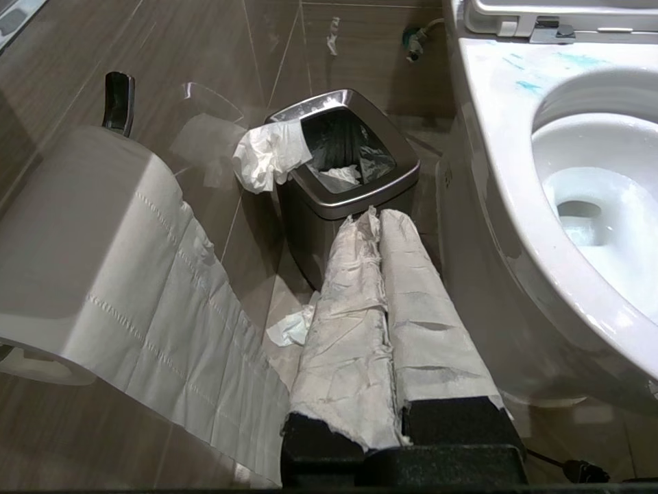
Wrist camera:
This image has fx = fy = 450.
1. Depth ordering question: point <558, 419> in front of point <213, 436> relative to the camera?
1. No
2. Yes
1. No
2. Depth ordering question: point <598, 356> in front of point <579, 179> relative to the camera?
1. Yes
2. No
1. Yes
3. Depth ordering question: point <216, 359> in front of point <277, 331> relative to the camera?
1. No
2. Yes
2. Yes
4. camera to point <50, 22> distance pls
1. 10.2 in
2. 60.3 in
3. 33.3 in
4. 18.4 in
1. 10.2 in
